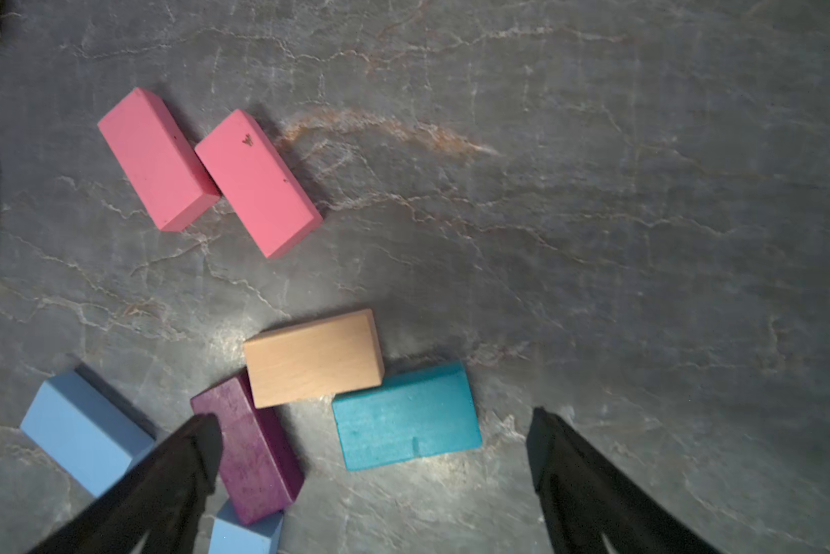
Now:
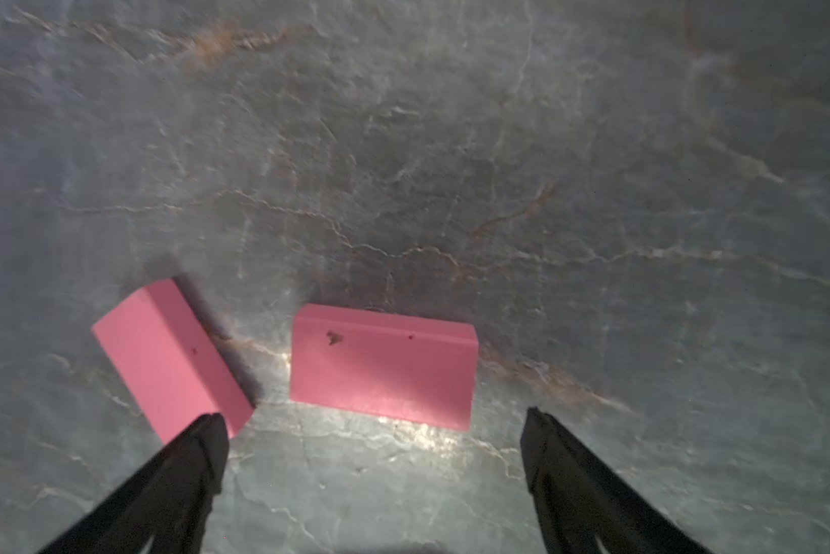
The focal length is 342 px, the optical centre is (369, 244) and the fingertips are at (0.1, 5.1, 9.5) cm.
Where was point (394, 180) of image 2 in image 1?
[323, 6]
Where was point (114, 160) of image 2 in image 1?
[122, 17]
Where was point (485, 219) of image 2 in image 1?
[386, 25]
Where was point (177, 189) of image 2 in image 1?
[168, 32]
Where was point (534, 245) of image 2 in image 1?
[421, 40]
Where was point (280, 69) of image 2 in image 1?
out of view
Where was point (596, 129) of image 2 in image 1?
out of view
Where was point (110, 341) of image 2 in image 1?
[111, 133]
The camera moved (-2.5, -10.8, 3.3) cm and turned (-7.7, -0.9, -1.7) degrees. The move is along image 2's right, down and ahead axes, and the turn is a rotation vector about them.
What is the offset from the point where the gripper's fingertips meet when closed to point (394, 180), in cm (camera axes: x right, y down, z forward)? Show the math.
Same point in image 1: (323, 6)
Lens distortion: small, but non-square pixels can throw off triangulation
Depth ≈ 11.7 cm
Right of the camera ≈ 0.9 cm
Down from the camera ≈ -2.0 cm
Offset = (right, down, depth) − fingertips = (0.9, -2.0, 11.7) − (0.1, 5.1, 9.5) = (0.8, -7.1, 2.2) cm
Is that point where the fingertips would close? no
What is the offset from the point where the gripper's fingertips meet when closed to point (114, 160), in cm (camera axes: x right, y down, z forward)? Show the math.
Same point in image 1: (122, 17)
Lens distortion: small, but non-square pixels can throw off triangulation
Depth ≈ 13.3 cm
Right of the camera ≈ -10.0 cm
Down from the camera ≈ -3.0 cm
Offset = (right, down, depth) − fingertips = (-10.0, -3.0, 13.3) − (0.1, 5.1, 9.5) = (-10.1, -8.1, 3.8) cm
Is that point where the fingertips would close? no
